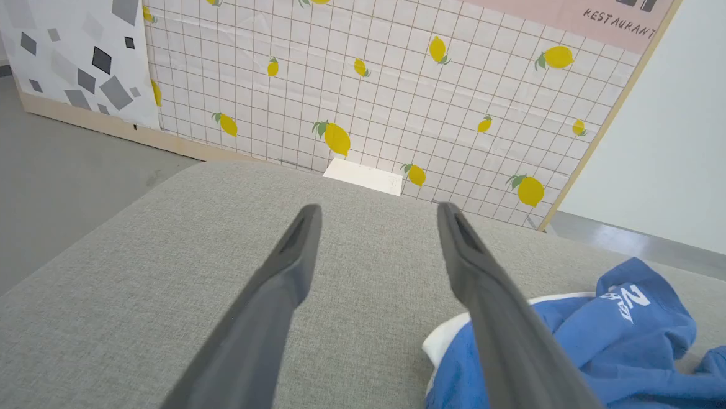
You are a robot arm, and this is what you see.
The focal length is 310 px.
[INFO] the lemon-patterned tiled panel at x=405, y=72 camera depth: 74.3 cm
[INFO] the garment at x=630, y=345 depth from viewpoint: 21.6 cm
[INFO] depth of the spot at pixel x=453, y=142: 81.9 cm
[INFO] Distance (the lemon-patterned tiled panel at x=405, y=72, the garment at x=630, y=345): 69.0 cm
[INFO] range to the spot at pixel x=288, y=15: 70.9 cm
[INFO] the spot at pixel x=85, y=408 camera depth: 16.1 cm
